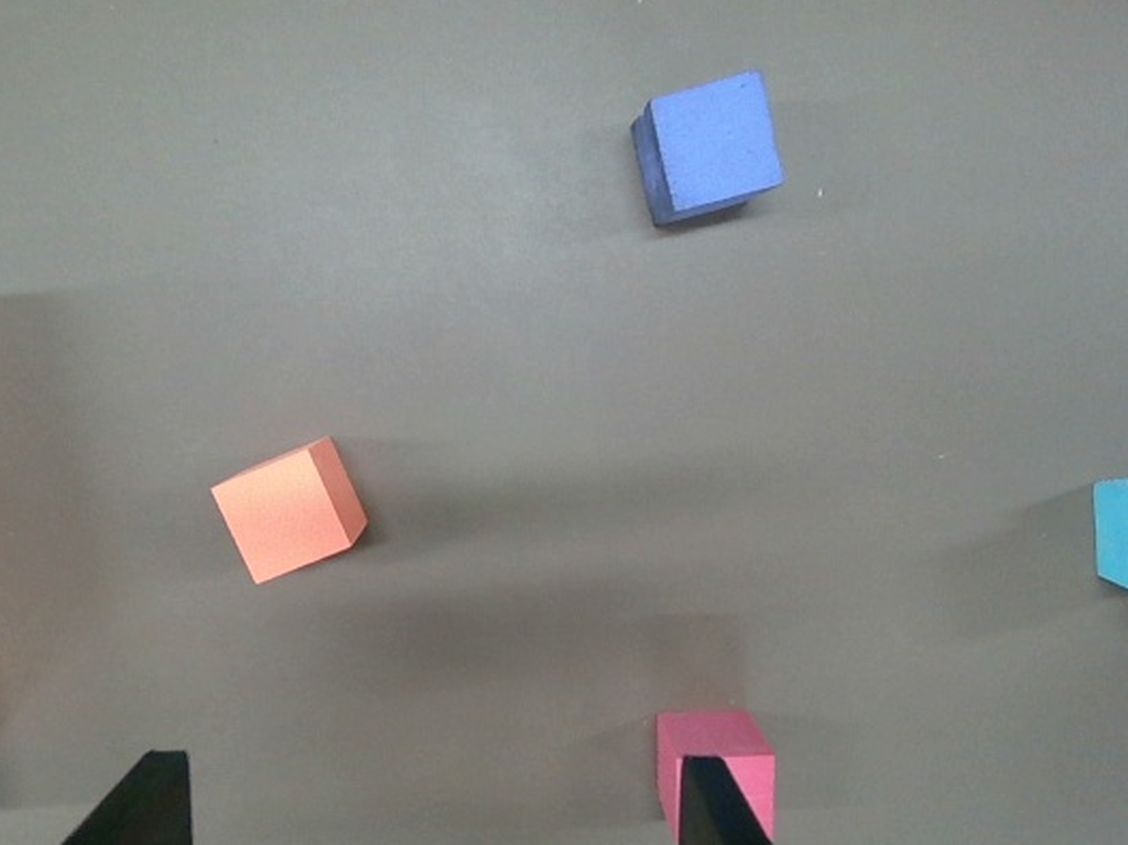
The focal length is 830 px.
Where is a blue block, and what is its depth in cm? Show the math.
Pixel: (705, 140)
Endpoints: (691, 87), (723, 207)
Span in the image = √((723 − 691)² + (207 − 87)²) = 124 px
Real span ≈ 6.3 cm
Distance = focal length × real span ÷ span in the image = 830 × 6.3 ÷ 124 = 42.2 cm
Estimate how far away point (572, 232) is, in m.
0.49
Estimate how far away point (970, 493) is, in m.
0.52
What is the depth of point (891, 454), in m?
0.51
